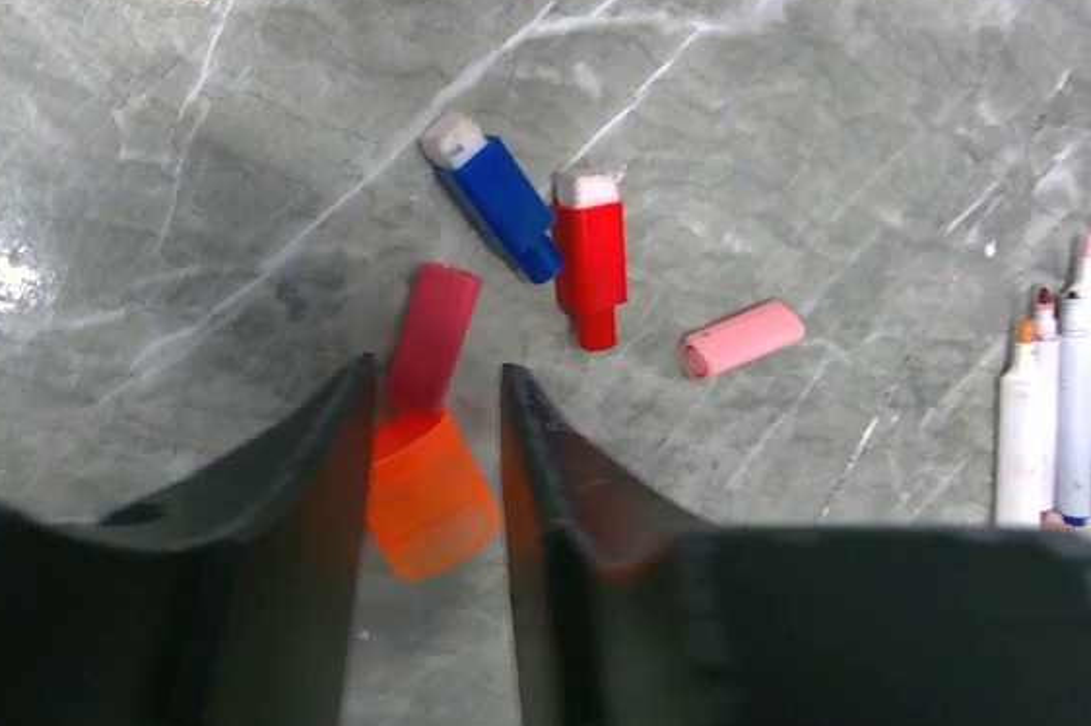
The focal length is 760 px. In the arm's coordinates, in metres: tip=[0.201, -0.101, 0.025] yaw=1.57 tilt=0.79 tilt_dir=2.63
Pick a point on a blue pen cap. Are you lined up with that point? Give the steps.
Blue pen cap: pixel (492, 187)
Going straight down, the gripper lands at: (419, 364)
Gap right in the picture ≈ 0.012 m
Gap up in the picture ≈ 0.037 m
Picture right, in the arm's axes = (cos(yaw), sin(yaw)) = (cos(1.57), sin(1.57)) = (0.001, 1.000)
Picture up, in the arm's axes = (-sin(yaw), cos(yaw)) = (-1.000, 0.001)
Move = gap right × picture right + gap up × picture up = 0.012 × (0.001, 1.000) + 0.037 × (-1.000, 0.001) = (-0.037, 0.012) m
New position = tip + move = (0.201, -0.101) + (-0.037, 0.012) = (0.164, -0.089) m
Distance to move = √((-0.037)² + 0.012²) = 0.039 m
Lined up (within 0.02 m)? 0.039 ≥ 0.02, so no
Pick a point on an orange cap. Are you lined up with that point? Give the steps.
Orange cap: pixel (435, 515)
Going straight down, the gripper lands at: (419, 364)
Gap right in the picture ≈ 0.001 m
Gap up in the picture ≈ -0.032 m
Picture right, in the arm's axes = (cos(yaw), sin(yaw)) = (cos(1.57), sin(1.57)) = (0.001, 1.000)
Picture up, in the arm's axes = (-sin(yaw), cos(yaw)) = (-1.000, 0.001)
Move = gap right × picture right + gap up × picture up = 0.001 × (0.001, 1.000) + (-0.032) × (-1.000, 0.001) = (0.032, 0.001) m
New position = tip + move = (0.201, -0.101) + (0.032, 0.001) = (0.233, -0.100) m
Distance to move = √(0.032² + 0.001²) = 0.032 m
Lined up (within 0.02 m)? 0.032 ≥ 0.02, so no
